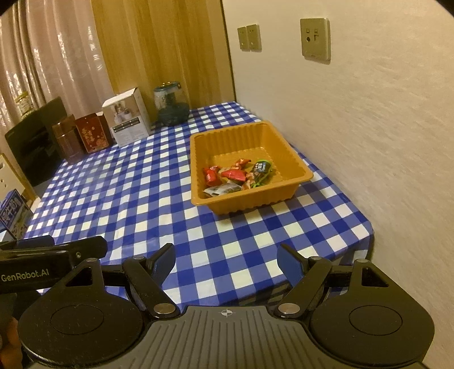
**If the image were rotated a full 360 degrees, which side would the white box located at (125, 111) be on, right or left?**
left

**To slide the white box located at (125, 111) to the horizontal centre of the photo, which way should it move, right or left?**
right

